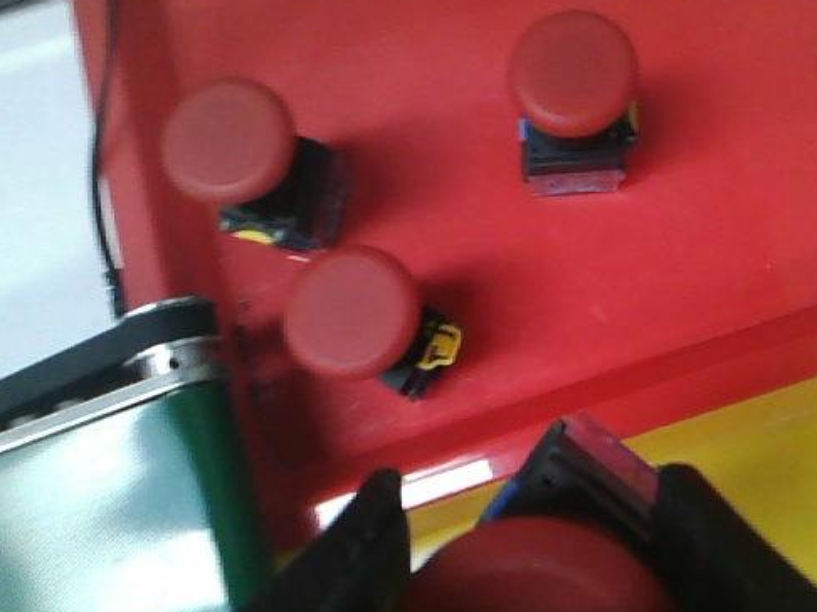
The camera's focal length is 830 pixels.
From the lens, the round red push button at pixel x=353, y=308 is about 22.8 cm away.
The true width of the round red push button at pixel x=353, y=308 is 3.7 cm.
